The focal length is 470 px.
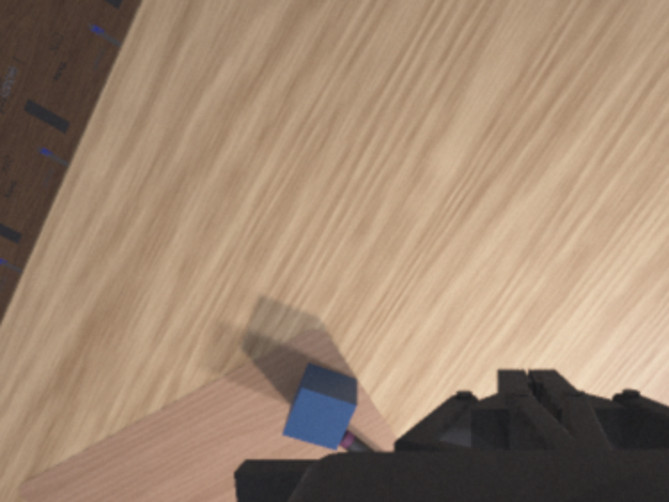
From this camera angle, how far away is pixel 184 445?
39.4cm

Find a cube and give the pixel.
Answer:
[322,408]

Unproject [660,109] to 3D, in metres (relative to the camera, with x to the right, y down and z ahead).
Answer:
(0.233, -0.102, 0.312)

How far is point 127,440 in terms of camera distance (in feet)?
1.296

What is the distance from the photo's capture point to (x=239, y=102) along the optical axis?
0.337 m

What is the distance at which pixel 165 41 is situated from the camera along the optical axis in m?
0.334

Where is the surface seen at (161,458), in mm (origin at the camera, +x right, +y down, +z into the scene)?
(-131, 166, 397)

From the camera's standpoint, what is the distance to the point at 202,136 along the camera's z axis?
34.3cm

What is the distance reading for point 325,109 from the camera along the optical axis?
0.333 meters

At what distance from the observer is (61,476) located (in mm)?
405

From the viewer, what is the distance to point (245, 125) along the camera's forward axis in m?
0.340
